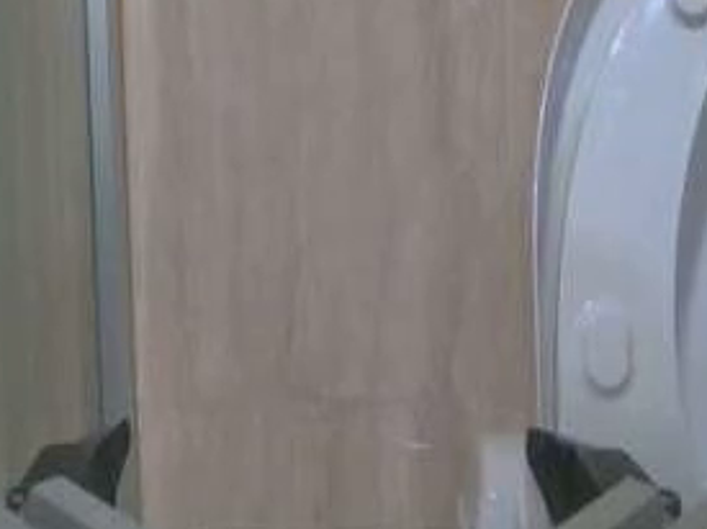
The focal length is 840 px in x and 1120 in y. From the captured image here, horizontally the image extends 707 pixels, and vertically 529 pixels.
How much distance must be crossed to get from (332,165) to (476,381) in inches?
9.68

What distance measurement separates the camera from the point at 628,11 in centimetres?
61.6

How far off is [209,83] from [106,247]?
0.183m

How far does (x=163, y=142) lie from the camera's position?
94.6 centimetres

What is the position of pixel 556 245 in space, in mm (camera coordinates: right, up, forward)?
(142, 11, 602)

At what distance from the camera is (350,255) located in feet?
3.133

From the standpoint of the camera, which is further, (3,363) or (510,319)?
(510,319)

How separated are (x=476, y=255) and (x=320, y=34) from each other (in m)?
0.257

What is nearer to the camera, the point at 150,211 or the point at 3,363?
the point at 3,363

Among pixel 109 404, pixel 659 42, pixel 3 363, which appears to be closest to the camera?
pixel 659 42

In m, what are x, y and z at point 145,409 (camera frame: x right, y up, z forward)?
(-0.246, -0.127, 0.972)

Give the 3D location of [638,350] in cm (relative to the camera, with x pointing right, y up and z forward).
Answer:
(19.3, -4.3, 58.8)

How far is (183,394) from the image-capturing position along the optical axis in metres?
0.974

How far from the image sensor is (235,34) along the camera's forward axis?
93.1 cm

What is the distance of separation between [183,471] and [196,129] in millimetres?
300

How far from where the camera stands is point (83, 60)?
89.1 centimetres

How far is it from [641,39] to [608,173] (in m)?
0.080

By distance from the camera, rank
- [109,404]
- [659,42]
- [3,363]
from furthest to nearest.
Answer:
[109,404]
[3,363]
[659,42]

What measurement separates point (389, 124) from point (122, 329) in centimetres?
35.5

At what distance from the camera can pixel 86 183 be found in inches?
35.51

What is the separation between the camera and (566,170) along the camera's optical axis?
61.0 cm

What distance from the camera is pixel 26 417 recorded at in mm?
765

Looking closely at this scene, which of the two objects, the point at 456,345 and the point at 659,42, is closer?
the point at 659,42
